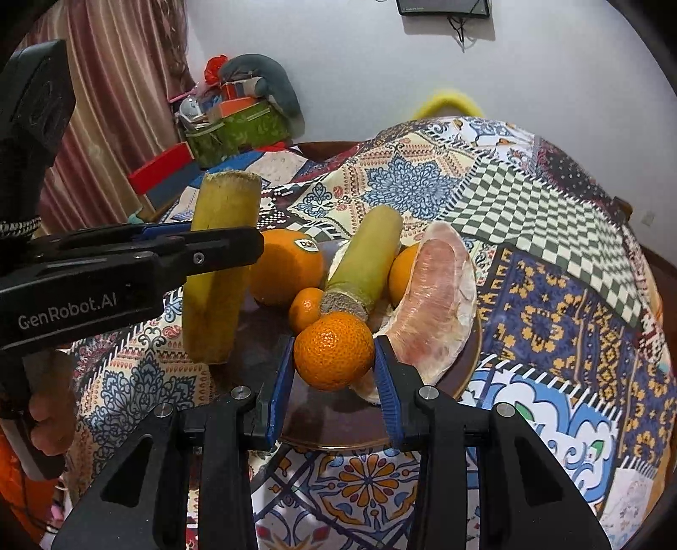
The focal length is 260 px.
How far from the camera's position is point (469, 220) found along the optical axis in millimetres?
241

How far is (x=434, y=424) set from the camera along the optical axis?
2.42 inches

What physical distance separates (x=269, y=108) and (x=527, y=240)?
5.152 feet

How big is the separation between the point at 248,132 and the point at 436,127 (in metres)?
1.23

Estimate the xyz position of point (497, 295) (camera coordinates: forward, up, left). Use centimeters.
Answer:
(17.2, -1.1, -12.8)

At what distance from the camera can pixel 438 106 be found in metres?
0.96

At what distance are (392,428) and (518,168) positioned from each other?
39.5 centimetres

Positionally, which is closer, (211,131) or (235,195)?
(235,195)

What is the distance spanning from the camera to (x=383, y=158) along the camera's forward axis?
0.33m

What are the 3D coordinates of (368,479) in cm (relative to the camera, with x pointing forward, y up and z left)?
(11.0, -10.7, -2.0)

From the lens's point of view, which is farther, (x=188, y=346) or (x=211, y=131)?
(x=211, y=131)

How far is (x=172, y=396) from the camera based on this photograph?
6.26 inches

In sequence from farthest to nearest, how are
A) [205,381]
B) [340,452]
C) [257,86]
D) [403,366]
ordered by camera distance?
[257,86] > [205,381] > [340,452] > [403,366]

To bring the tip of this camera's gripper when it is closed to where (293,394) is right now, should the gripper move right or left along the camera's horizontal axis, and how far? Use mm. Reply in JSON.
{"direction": "left", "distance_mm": 24}

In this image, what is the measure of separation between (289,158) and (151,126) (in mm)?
1157

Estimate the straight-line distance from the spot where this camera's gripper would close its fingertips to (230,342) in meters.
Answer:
0.06

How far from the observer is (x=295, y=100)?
125.0 centimetres

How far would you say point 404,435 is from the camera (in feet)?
0.21

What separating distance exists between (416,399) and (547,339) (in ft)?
0.48

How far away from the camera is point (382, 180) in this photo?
13.11 inches

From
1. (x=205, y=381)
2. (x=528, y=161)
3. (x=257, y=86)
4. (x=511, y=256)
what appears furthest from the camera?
(x=257, y=86)

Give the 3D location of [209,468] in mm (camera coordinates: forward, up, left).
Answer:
(46, -45, 29)

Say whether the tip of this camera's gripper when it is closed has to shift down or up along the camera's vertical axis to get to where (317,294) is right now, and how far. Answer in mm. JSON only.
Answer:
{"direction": "up", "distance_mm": 28}

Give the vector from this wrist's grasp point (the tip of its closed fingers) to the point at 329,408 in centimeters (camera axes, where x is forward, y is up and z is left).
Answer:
(0.6, -3.5, 0.2)

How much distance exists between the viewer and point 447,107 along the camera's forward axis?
0.93 m

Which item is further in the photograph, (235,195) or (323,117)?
(323,117)

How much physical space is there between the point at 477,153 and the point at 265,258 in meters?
0.34
